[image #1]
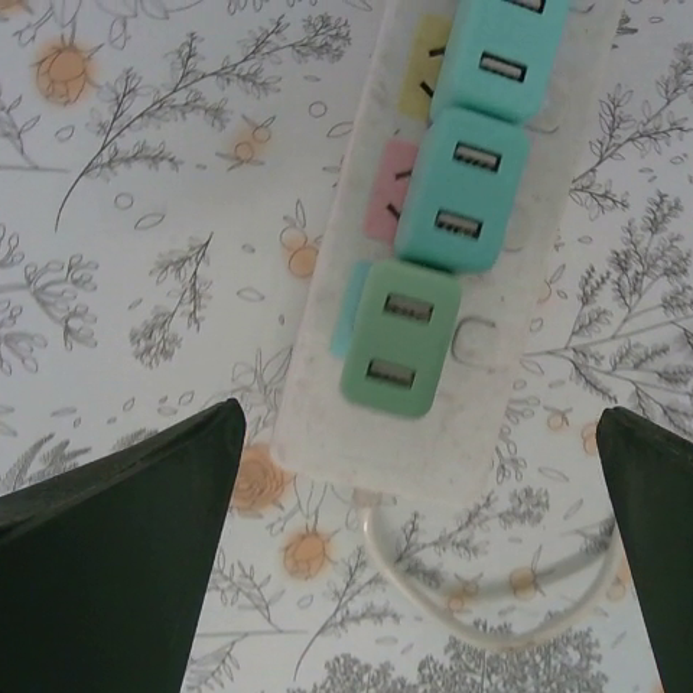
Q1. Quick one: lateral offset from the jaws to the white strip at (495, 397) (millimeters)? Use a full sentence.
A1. The left/right gap between the gripper fingers and the white strip at (495, 397) measures 27 mm to the right.

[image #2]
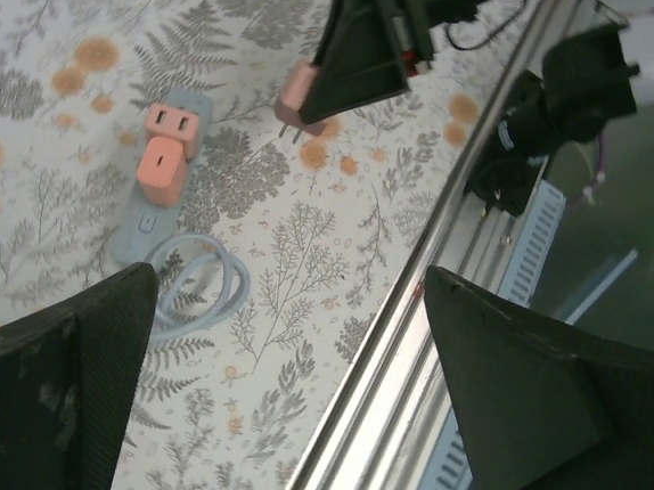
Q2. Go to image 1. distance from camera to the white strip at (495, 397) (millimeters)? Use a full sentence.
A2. The z-distance from the camera to the white strip at (495, 397) is 203 mm.

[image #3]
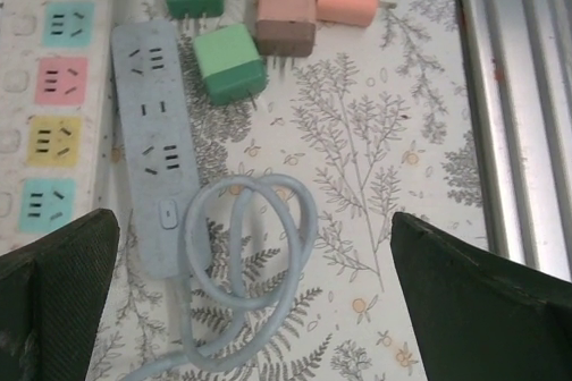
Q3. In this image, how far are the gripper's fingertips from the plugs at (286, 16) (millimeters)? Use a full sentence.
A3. Distance from the claw tips to the plugs at (286, 16) is estimated at 200 mm.

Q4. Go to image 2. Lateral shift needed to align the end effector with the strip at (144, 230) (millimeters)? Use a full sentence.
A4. The left-right offset of the strip at (144, 230) with respect to the end effector is 120 mm to the left.

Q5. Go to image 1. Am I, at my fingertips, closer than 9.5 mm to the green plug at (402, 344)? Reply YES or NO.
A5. NO

